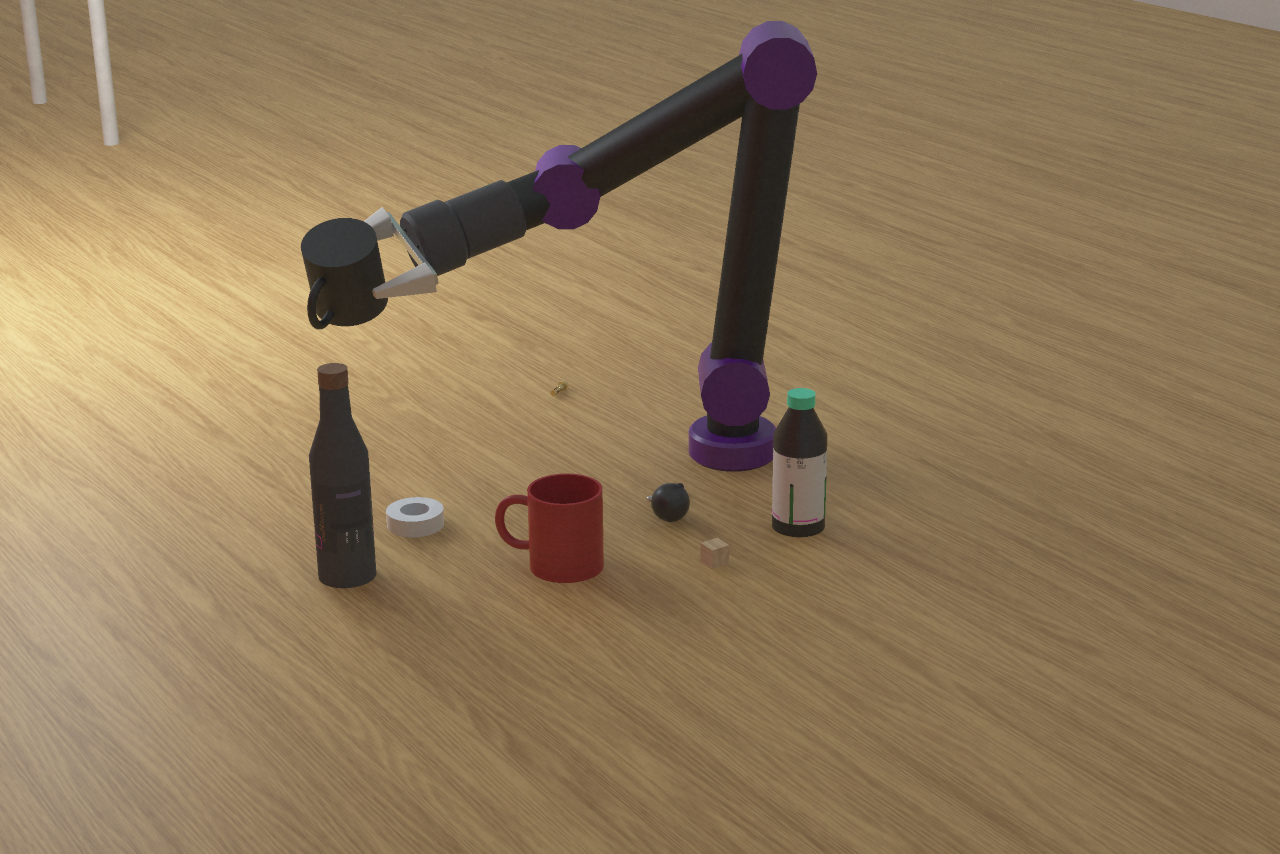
What's the camera's distance to the bottle @ (799, 468)? A rough figure will do. -> Roughly 2.2 m
Q: distance between the spot at (794, 226) and the bottle @ (799, 468)? A rough figure will do. -> Roughly 1.1 m
What's the depth of the cube @ (714, 553) in this frame? A rough figure will do. -> Roughly 2.1 m
Let me check the distance from the mug @ (560, 527) to the spot at (1224, 310). A rough figure will do. -> Roughly 1.2 m
How far does the camera sit from the mug @ (560, 527)? A rough figure will do. -> Roughly 2.1 m
Now find how far the cube @ (714, 553) is from the spot at (1037, 702). A rough figure will do. -> Roughly 0.4 m
